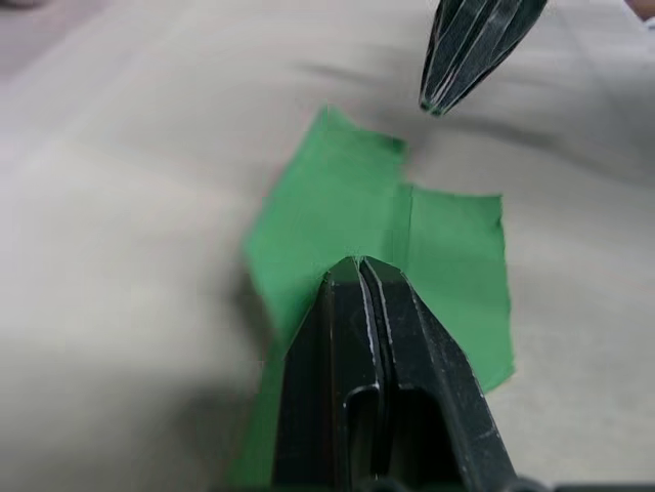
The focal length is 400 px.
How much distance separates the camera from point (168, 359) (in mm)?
118

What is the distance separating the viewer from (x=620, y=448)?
0.10m

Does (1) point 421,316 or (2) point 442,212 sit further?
(2) point 442,212

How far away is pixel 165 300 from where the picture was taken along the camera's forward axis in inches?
5.06

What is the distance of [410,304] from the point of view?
0.07 meters

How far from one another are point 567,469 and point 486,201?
0.300 ft

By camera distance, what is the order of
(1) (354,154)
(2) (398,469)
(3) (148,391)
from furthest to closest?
(1) (354,154), (3) (148,391), (2) (398,469)

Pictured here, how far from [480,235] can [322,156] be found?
64 millimetres

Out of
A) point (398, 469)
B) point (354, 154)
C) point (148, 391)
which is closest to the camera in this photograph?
point (398, 469)

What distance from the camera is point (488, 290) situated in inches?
5.10

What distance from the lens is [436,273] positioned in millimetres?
127

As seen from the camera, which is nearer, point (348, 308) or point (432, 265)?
point (348, 308)

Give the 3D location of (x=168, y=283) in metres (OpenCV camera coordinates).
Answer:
(-0.052, 0.013, 0.132)

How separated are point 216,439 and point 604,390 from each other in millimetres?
109

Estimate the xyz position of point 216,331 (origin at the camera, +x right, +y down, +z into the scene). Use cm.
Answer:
(-3.3, 2.6, 11.9)

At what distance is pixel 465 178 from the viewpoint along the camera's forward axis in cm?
16.3

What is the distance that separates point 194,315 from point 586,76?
0.25 metres

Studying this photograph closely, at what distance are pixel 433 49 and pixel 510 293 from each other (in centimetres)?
8.6

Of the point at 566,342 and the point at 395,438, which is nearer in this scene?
the point at 395,438

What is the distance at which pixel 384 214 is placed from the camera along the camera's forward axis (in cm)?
13.3

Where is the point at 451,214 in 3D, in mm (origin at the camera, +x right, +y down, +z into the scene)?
(45, -11, 145)

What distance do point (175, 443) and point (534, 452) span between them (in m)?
0.09

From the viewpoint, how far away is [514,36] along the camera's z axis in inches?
5.24
